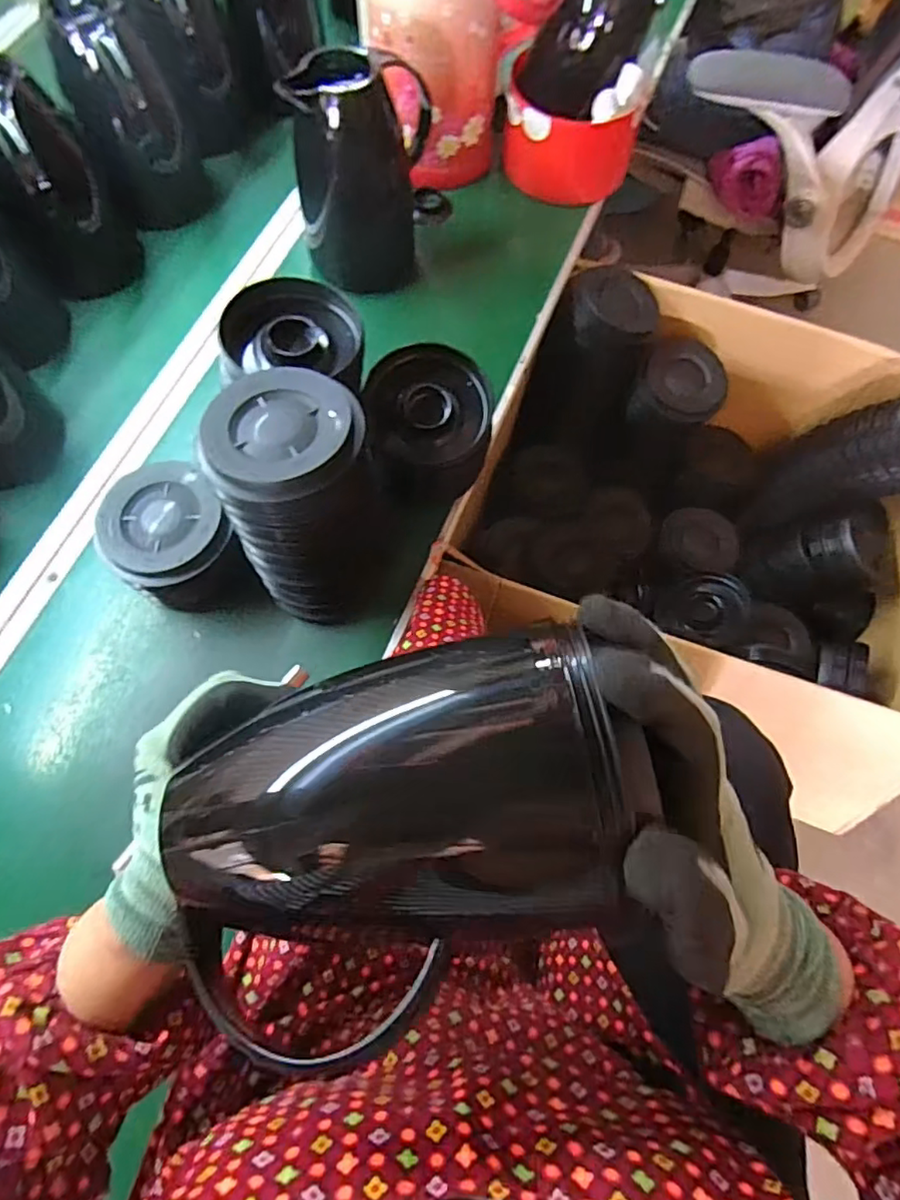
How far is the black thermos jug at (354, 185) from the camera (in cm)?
66.6
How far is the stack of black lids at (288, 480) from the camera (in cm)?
53.6
